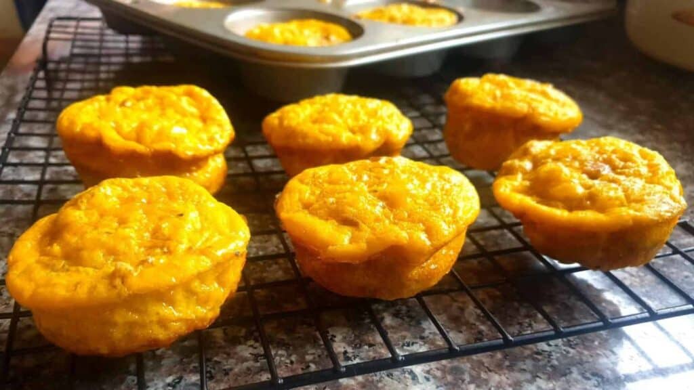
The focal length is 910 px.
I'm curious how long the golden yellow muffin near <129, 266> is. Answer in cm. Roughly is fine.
7 centimeters
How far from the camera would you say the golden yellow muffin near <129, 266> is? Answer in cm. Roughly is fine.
26 centimeters
